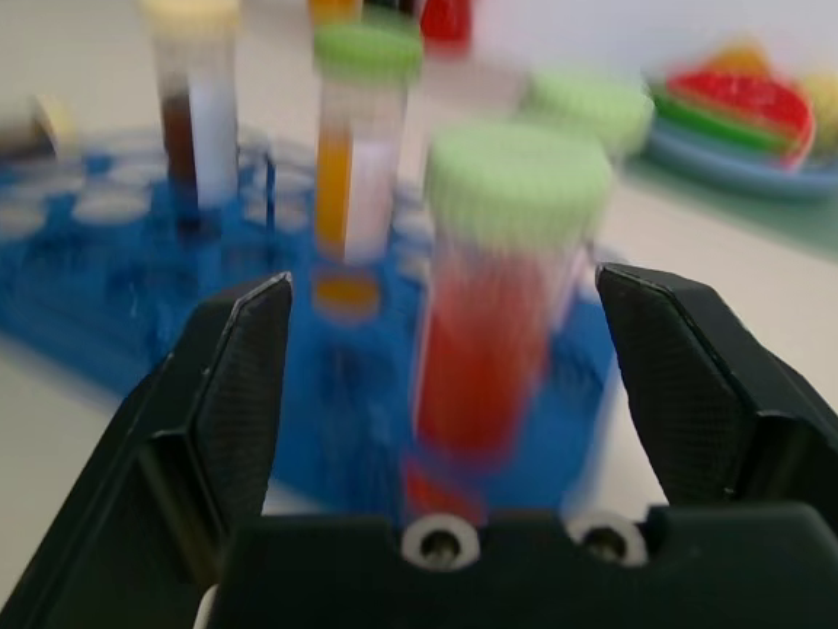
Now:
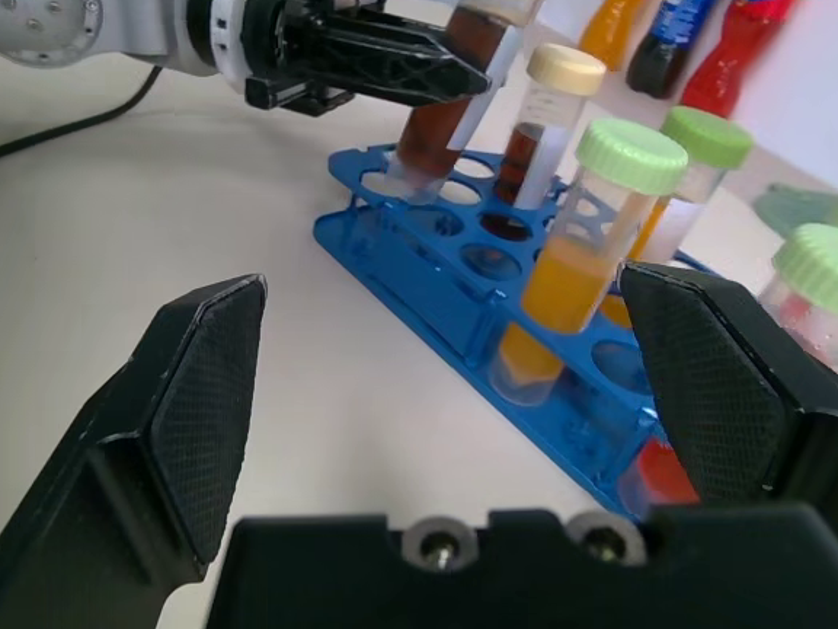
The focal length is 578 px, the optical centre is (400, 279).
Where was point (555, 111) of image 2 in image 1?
[197, 70]
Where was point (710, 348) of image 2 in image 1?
on the gripper
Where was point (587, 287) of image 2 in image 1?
hidden
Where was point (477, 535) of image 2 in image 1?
on the gripper
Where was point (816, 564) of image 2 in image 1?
on the gripper
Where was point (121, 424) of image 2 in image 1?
on the gripper
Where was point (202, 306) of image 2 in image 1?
on the gripper
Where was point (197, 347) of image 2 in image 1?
on the gripper
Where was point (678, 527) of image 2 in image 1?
on the gripper
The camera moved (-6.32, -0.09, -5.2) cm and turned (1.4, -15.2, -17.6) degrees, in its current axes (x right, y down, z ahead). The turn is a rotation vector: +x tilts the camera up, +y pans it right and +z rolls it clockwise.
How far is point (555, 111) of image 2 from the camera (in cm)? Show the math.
Match in image 1: (197, 70)
Lens distortion: small
Without the rotation = (197, 70) rotated by (-1.4, 15.2, 17.6) degrees = (422, 68)
Shift in x = 422 - 555 = -133 px
Pixels from centre = 422 - 400 = 22 px
Depth = (focal length × move right - pixels from centre × move ahead) / shift = (578 × (-6.32) - 22 × (-5.2)) / (-133) = (-3652.96 - (-114.4)) / (-133) = -3538.56 / (-133) = 26.6 cm
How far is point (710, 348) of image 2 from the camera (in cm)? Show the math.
Match in image 1: it moves with the camera, so can't triangulate
Estimated depth ≈ 7.5 cm
